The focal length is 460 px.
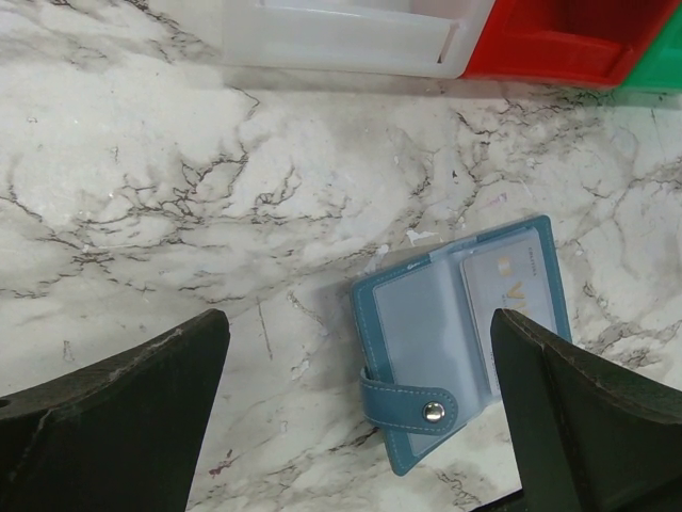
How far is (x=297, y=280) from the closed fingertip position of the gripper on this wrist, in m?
0.095

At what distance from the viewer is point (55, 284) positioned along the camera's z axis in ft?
0.670

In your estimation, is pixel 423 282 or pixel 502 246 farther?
pixel 502 246

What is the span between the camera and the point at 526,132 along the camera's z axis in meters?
0.291

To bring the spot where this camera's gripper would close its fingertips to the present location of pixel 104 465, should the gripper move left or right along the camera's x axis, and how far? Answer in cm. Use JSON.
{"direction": "left", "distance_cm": 4.9}

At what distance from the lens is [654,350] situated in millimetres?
339

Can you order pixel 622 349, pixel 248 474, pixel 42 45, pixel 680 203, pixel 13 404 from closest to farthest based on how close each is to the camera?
1. pixel 13 404
2. pixel 42 45
3. pixel 248 474
4. pixel 622 349
5. pixel 680 203

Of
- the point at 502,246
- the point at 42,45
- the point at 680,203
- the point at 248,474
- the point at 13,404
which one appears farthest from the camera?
the point at 680,203

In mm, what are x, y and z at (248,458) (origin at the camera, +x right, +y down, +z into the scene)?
(-45, 100, 232)

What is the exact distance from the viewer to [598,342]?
31.7 cm

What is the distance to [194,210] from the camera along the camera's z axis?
8.75 inches

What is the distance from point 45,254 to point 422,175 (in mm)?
186

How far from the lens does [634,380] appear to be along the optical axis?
83 mm

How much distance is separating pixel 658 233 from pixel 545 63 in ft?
0.607

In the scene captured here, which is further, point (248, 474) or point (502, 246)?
point (502, 246)

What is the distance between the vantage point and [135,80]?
0.213 metres

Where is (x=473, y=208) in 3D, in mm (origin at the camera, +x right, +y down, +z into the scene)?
(82, -29, 277)

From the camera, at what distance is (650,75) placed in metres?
0.276

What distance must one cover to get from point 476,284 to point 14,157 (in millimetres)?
228

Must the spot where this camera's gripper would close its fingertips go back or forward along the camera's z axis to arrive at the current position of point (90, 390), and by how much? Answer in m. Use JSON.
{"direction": "back", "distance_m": 0.064}

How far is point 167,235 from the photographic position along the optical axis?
0.717 ft

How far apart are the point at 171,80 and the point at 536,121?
0.219 m

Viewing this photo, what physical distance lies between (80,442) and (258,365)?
0.514ft

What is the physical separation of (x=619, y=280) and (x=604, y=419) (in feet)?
0.981

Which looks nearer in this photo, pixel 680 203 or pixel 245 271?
pixel 245 271

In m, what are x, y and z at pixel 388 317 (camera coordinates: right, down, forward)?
(0.024, 0.031, 0.231)

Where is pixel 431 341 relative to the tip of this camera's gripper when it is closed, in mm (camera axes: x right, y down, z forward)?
(42, 26, 98)
